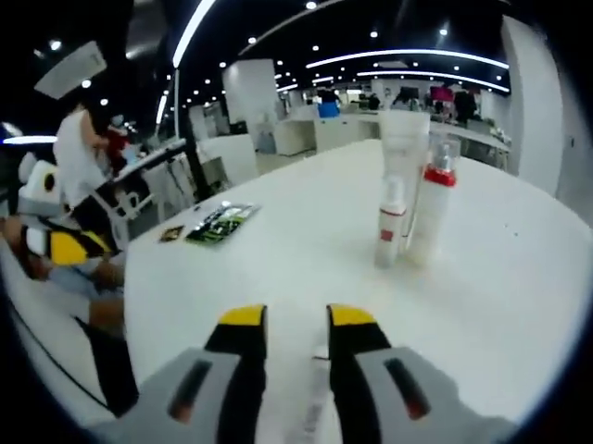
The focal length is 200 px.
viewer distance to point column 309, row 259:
10.6 inches.
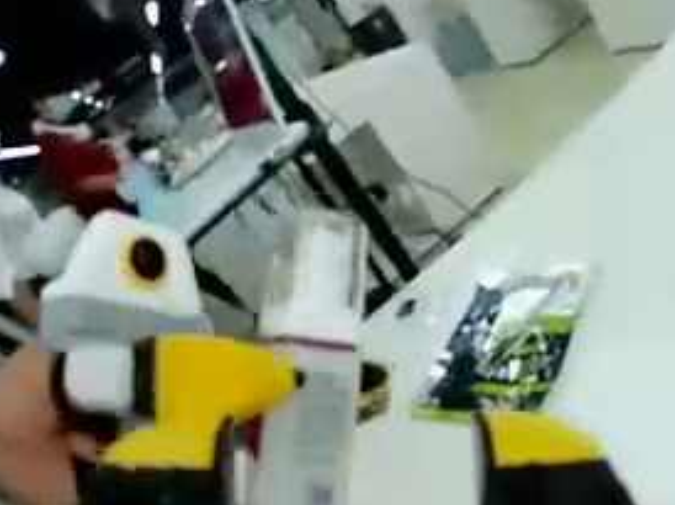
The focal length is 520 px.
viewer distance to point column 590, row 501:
2.9 inches.
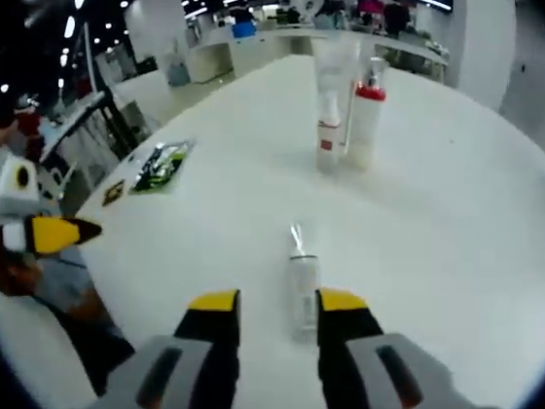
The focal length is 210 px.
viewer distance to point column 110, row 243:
10.4 inches.
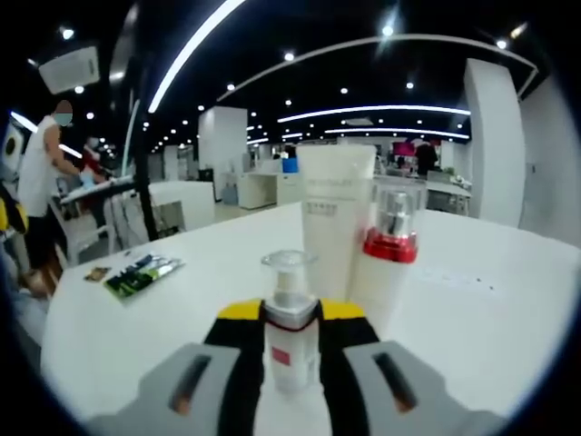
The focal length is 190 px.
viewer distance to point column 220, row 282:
10.8 inches.
